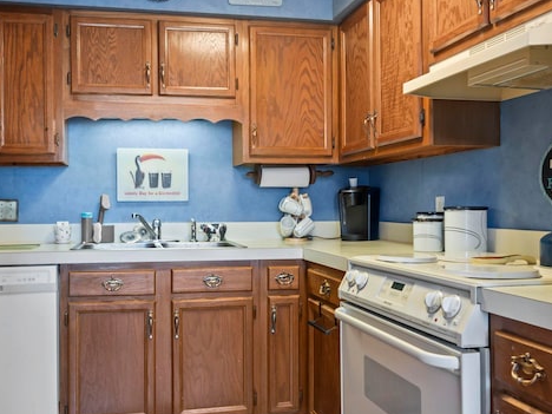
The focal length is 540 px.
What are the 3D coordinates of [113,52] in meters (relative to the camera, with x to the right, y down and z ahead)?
(-0.83, -0.79, 2.72)

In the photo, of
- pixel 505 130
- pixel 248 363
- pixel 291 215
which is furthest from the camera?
pixel 291 215

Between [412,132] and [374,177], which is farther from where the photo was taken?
[374,177]

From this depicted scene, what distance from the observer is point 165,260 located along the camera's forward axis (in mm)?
2467

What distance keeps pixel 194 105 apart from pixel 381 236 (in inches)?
49.8

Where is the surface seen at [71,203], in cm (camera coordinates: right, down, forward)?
(-114, -2, 294)

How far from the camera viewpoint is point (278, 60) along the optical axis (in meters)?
2.95

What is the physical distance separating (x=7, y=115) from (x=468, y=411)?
238 cm

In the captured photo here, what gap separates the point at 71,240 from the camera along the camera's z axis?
114 inches

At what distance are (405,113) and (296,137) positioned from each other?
793mm

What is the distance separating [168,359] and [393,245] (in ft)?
3.95

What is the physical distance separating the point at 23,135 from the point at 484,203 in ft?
7.09

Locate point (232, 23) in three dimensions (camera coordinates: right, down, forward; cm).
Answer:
(-23, -98, 289)

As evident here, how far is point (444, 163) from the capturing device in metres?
2.55

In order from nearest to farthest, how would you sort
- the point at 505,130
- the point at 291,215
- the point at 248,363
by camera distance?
the point at 505,130, the point at 248,363, the point at 291,215

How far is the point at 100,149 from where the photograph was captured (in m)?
2.98

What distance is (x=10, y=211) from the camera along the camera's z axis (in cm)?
284

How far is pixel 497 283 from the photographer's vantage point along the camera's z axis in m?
1.37

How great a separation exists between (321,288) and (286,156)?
2.81ft

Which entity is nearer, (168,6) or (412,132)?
(412,132)

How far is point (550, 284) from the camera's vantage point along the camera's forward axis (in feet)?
4.59

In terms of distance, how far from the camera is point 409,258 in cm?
190

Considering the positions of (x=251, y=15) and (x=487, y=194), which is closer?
(x=487, y=194)
